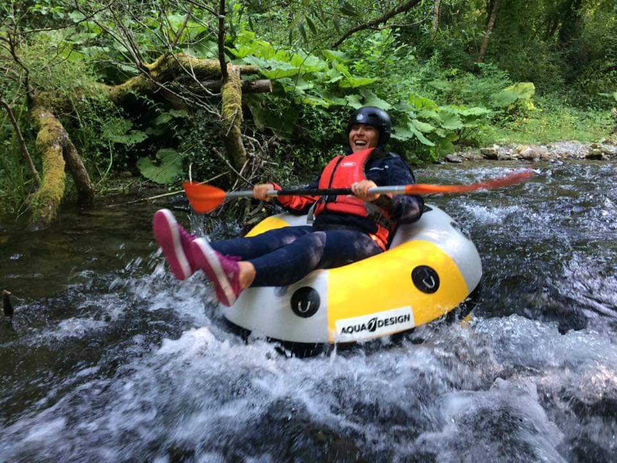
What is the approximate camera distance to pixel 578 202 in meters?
4.61

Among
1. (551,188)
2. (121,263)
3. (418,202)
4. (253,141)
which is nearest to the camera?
(418,202)

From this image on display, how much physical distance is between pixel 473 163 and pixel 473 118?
164 cm

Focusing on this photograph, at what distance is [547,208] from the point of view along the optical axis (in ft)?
14.7

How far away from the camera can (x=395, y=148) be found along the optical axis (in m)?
6.86

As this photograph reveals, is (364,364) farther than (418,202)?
No

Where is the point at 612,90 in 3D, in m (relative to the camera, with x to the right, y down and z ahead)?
(9.68, -4.47, 13.60)

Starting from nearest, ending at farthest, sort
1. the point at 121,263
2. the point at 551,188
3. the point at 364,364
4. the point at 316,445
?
the point at 316,445 < the point at 364,364 < the point at 121,263 < the point at 551,188

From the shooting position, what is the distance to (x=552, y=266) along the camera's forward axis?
309 cm

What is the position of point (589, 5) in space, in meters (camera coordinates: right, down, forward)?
(9.99, -8.04, 15.23)

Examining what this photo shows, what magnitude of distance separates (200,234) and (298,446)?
8.49ft

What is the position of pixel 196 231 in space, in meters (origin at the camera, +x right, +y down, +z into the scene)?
(-1.01, 0.00, 3.86)

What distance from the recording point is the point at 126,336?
220 cm

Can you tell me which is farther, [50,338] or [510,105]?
[510,105]

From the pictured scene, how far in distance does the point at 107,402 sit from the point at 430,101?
6.81 meters

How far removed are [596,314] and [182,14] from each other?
5.55 m

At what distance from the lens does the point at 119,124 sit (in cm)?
458

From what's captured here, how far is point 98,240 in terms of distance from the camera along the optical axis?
11.2 feet

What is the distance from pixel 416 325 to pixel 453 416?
44cm

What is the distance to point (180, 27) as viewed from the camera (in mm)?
4363

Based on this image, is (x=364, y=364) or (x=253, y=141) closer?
(x=364, y=364)

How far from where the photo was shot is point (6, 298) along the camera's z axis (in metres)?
2.18

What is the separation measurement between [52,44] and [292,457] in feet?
13.2
